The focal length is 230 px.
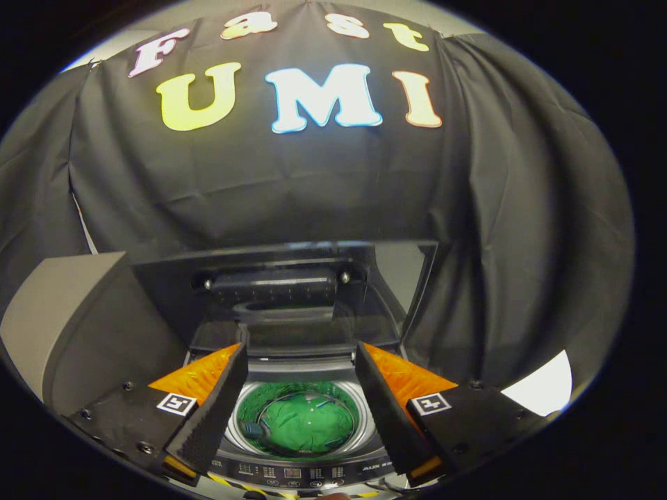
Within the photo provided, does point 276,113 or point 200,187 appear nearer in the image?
point 276,113

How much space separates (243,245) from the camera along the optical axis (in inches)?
31.18

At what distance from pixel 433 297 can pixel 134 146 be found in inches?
59.04

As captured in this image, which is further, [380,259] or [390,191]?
[390,191]

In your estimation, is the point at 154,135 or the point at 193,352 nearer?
the point at 193,352

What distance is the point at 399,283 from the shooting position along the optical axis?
284 mm

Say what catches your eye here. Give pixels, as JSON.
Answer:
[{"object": "grey slanted panel", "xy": [58, 312]}, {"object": "top-loading washing machine", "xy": [301, 471]}]

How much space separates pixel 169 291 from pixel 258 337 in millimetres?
151

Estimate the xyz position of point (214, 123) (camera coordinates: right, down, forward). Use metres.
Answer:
(-0.379, -0.499, 0.571)

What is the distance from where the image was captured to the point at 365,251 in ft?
0.820

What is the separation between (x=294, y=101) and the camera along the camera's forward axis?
570 mm

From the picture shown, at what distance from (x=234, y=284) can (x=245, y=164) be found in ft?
1.948

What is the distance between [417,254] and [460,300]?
797mm

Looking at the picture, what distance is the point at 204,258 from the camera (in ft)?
0.746

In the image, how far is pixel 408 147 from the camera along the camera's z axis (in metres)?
0.713

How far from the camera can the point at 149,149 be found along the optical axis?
20.96 inches

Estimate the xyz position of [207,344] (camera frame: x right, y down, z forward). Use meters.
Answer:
(-0.207, 0.182, 0.306)

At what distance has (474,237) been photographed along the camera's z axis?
73.8cm
